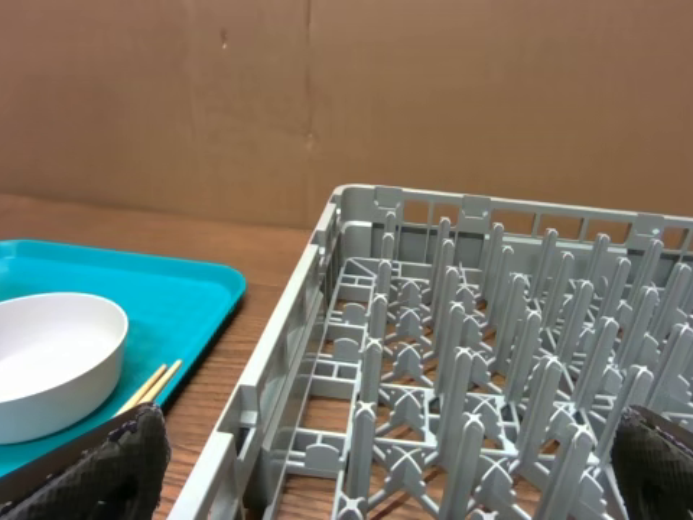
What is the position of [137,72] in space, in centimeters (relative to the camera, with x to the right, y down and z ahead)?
(-25.2, -22.8, 59.1)

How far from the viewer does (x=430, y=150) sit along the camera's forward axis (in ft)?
1.868

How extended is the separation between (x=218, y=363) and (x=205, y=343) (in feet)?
0.064

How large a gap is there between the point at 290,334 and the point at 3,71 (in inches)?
23.24

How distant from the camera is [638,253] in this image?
48.2cm

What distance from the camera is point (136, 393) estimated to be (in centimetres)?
35.2

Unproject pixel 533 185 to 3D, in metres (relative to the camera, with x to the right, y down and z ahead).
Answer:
(0.233, -0.093, 0.564)

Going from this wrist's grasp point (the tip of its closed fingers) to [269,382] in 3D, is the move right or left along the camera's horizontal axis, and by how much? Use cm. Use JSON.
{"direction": "left", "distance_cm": 4.9}

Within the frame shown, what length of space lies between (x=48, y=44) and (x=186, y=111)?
0.181m

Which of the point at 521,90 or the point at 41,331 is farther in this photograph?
the point at 521,90

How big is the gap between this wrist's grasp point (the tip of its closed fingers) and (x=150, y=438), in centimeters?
4.6

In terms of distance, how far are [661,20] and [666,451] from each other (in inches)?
22.19

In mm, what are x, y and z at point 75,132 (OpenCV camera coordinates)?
(-354, -168, 646)

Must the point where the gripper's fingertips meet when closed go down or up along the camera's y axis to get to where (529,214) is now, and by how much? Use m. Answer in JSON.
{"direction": "up", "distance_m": 0.087}

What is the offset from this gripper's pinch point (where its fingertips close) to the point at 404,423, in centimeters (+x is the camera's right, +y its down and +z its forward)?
(3.4, 8.3, 23.8)

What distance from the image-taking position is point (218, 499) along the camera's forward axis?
0.193 m

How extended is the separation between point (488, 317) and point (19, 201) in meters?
0.650

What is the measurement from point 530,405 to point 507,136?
0.370 metres

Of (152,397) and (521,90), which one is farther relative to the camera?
(521,90)

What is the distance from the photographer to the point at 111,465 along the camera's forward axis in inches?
3.19

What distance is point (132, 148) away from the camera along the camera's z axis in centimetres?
64.0

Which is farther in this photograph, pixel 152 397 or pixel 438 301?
pixel 438 301

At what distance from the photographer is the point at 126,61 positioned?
58.7 cm

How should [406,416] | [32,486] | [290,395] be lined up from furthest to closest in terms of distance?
[406,416]
[290,395]
[32,486]

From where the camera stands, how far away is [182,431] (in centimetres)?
32.8

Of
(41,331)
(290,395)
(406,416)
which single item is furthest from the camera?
(41,331)

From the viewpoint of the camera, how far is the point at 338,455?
0.285 m
